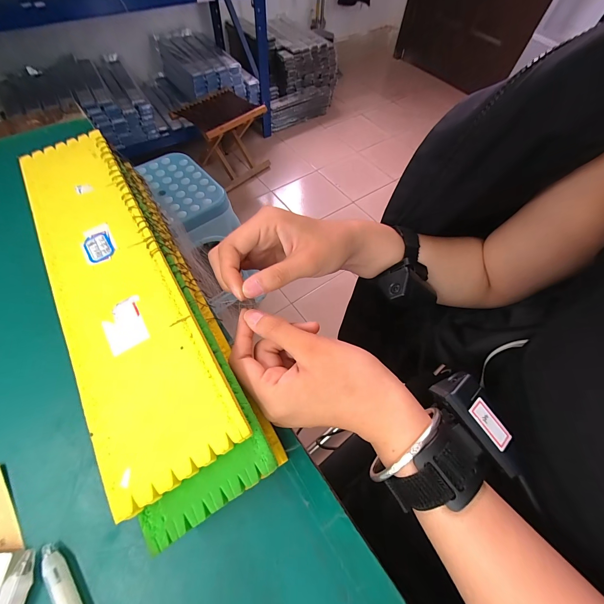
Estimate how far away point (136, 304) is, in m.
0.216
